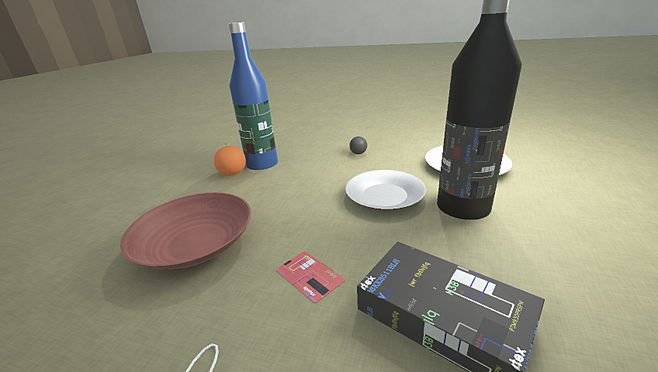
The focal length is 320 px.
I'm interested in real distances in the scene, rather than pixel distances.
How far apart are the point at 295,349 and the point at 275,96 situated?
117.9 centimetres

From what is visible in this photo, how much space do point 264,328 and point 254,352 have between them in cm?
2.9

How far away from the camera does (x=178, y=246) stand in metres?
0.509

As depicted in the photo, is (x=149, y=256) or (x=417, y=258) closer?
(x=417, y=258)

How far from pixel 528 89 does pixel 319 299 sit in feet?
3.933

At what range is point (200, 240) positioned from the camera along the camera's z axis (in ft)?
1.697

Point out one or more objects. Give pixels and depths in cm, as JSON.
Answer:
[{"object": "card", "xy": [310, 276], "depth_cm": 43.7}, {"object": "ball", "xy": [358, 145], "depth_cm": 75.5}, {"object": "bottle", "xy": [479, 115], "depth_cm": 44.4}]

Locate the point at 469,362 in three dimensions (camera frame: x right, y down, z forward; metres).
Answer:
(0.132, 0.166, 0.305)

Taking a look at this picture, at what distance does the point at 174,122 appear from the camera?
1124 mm

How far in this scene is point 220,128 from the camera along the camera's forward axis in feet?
3.399

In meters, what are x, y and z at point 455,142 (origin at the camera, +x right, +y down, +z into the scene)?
(0.187, -0.064, 0.482)

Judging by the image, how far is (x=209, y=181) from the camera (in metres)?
0.707

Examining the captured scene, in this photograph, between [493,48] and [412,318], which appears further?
[493,48]

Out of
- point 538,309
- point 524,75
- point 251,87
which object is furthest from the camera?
point 524,75

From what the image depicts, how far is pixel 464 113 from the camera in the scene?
453mm

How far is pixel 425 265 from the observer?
0.386 meters

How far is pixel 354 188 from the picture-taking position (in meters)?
0.612

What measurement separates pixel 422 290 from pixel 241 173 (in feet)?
1.658
